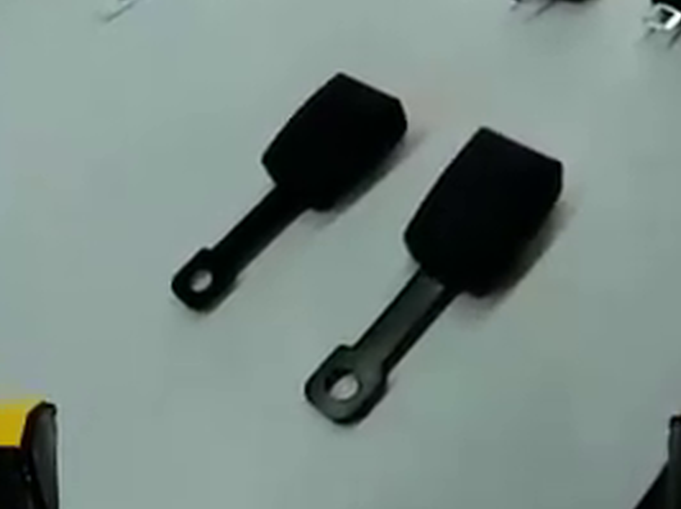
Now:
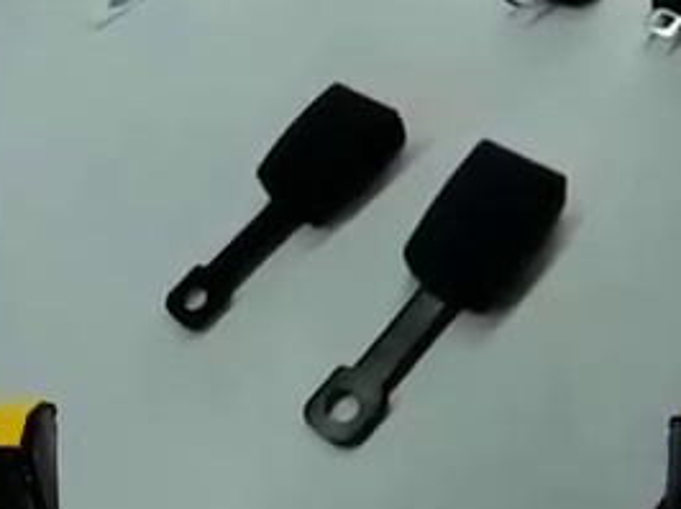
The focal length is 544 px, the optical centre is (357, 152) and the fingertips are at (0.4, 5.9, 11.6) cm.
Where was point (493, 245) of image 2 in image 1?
[490, 229]
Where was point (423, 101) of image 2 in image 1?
[425, 90]
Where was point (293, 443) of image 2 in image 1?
[293, 423]
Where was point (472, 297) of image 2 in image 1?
[470, 280]
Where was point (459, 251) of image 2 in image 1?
[457, 236]
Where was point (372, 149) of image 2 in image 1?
[375, 137]
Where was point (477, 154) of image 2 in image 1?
[476, 142]
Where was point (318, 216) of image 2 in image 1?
[321, 201]
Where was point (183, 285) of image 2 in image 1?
[188, 267]
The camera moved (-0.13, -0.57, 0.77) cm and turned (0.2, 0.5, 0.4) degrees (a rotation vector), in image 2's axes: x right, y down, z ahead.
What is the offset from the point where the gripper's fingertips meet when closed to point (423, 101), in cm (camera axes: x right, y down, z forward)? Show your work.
Same point in image 1: (425, 90)
Lens distortion: small
Without the rotation = (425, 90) rotated by (-0.2, -0.5, -0.4) degrees = (420, 92)
Parallax in y = 92 - 101 = -9 px, too small to triangulate
Depth by eye: about 33.5 cm
Right of the camera = (x - centre x) * depth / focal length = (423 - 357) * 33.5 / 544 = 4.1 cm
Down from the camera = (y - centre y) * depth / focal length = (101 - 152) * 33.5 / 544 = -3.1 cm
Offset = (right, down, depth) - fingertips = (4.1, -3.1, 33.5) - (0.4, 5.9, 11.6) = (3.7, -9.0, 21.9) cm
Between the fingers? no
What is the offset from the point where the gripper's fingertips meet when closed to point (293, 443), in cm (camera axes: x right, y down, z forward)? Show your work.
Same point in image 1: (293, 423)
Lens distortion: too large to triangulate
Depth by eye: about 21.1 cm
Right of the camera: about -2.8 cm
Down from the camera: about 12.7 cm
Offset = (right, down, depth) - fingertips = (-2.8, 12.7, 21.1) - (0.4, 5.9, 11.6) = (-3.2, 6.8, 9.5) cm
Between the fingers? no
